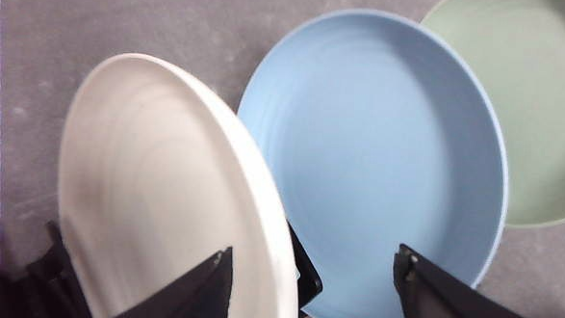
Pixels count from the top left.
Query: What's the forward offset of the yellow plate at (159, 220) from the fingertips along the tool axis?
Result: 3.9 inches.
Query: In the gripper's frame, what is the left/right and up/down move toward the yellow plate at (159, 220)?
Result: 3.3 inches to the left / 1.4 inches down.
